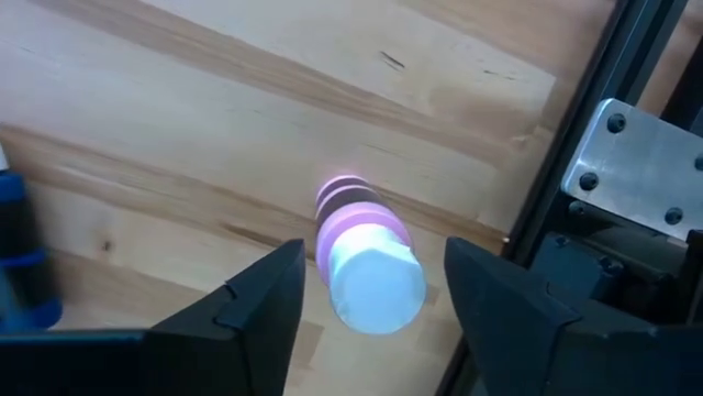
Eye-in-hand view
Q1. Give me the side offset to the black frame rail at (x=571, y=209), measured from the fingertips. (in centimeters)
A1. right 9.9 cm

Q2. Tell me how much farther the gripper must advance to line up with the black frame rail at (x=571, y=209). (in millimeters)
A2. 67 mm

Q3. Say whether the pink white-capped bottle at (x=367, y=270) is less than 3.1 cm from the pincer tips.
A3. yes

